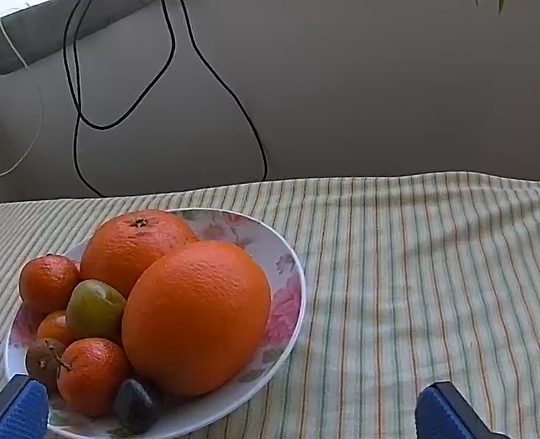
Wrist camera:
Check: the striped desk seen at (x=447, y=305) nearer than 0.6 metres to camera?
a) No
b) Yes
b) Yes
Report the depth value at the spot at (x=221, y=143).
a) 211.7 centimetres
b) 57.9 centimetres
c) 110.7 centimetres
b) 57.9 centimetres
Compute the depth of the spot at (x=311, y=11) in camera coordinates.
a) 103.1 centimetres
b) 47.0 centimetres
b) 47.0 centimetres
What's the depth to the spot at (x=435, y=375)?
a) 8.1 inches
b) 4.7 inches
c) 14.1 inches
a) 8.1 inches
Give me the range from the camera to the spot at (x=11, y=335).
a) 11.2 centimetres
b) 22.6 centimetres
b) 22.6 centimetres
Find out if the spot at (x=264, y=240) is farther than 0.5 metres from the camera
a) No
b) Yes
a) No
